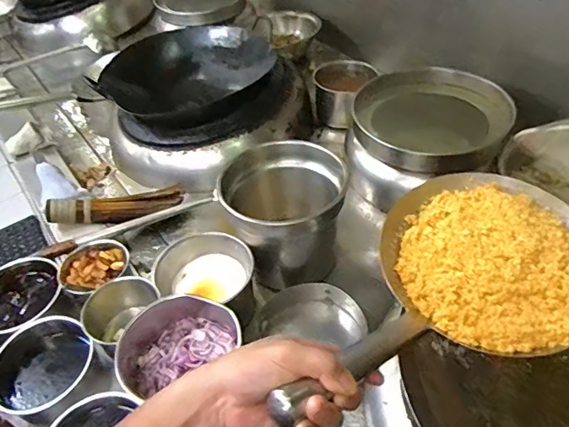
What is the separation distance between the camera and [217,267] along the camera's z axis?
89.6cm

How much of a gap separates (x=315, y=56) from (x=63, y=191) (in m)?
0.882

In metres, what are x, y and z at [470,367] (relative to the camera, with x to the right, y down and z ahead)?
(0.250, 0.207, 0.633)

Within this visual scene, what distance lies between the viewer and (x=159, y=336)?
2.520ft

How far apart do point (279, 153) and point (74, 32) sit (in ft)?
4.275

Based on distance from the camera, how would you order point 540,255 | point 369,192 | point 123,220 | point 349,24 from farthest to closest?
1. point 349,24
2. point 369,192
3. point 123,220
4. point 540,255

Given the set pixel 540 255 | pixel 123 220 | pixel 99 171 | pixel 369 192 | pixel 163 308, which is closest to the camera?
pixel 540 255

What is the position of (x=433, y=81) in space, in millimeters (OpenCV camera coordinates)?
(348, -309, 1098)

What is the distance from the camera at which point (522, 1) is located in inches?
40.63

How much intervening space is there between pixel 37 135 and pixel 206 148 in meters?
0.471

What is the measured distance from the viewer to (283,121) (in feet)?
3.793

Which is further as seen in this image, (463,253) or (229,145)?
(229,145)

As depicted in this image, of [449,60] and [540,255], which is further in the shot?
[449,60]

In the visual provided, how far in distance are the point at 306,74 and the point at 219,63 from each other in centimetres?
28.1

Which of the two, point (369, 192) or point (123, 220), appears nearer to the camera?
point (123, 220)

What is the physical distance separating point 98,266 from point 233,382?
0.561 metres

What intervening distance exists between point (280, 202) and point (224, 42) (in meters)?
0.644

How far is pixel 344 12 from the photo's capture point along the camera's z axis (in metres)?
1.717

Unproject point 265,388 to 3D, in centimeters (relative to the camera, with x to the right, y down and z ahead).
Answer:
(-1.4, 13.3, 35.8)

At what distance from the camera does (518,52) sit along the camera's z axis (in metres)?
1.077

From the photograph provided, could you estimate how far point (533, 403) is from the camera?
60.3cm

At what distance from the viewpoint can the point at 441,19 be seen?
1.241m

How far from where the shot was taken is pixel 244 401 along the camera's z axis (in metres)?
0.364
